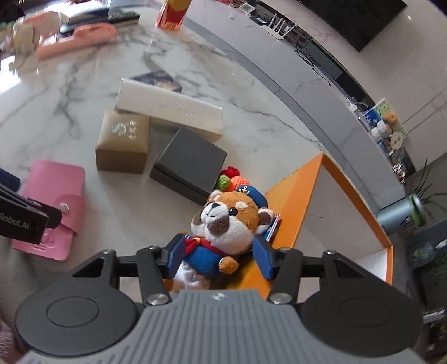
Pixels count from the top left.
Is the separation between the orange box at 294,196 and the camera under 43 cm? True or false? true
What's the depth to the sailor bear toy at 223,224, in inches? ~6.6 in
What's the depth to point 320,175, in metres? ~0.247 m
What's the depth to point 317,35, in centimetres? ~121.2 cm
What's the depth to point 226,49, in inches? ~55.0 in
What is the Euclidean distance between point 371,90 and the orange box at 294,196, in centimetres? ~172.8 cm
